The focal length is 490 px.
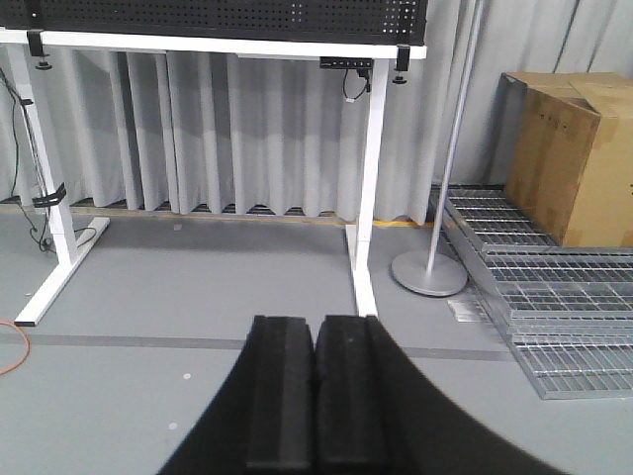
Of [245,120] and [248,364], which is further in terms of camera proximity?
[245,120]

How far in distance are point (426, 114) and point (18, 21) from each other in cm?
142.7

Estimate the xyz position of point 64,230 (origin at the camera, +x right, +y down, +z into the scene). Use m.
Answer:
(-0.877, 0.028, 1.726)

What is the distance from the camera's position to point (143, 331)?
1520 millimetres

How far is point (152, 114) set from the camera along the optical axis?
6.549 ft

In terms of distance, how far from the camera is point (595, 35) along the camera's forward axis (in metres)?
2.019

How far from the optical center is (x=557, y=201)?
1.688m

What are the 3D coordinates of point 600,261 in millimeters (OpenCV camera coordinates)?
(993, 138, 1731)

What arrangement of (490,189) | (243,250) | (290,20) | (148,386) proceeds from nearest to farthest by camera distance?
(290,20), (148,386), (243,250), (490,189)

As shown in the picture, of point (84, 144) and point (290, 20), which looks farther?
point (84, 144)

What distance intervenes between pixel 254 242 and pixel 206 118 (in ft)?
1.777

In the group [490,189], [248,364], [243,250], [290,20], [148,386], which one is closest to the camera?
[248,364]

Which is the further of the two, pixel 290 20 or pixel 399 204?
pixel 399 204

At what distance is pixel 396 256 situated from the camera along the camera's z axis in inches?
78.53

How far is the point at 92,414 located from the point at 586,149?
62.57 inches

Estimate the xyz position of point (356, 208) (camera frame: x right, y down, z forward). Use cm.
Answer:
(17.9, -6.1, 218.3)

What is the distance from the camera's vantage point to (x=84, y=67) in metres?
1.925

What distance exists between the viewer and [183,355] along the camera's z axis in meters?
1.435

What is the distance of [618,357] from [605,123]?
28.02 inches

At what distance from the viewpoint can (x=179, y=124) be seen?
6.497 feet

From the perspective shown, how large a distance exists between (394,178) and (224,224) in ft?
2.544

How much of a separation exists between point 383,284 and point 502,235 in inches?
18.50

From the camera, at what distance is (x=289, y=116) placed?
2.024 m
